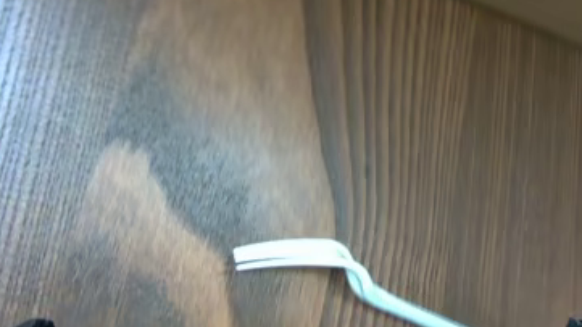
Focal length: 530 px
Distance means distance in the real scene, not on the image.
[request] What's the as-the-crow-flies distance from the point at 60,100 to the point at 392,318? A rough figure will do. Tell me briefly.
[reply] roughly 160 mm
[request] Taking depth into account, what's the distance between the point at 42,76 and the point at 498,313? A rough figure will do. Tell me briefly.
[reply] Around 218 mm, point to point.
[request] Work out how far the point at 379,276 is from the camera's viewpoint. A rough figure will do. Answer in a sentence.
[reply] The point at 379,276 sits about 224 mm away.
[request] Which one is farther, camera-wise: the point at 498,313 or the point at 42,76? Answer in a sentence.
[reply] The point at 498,313 is the more distant one.
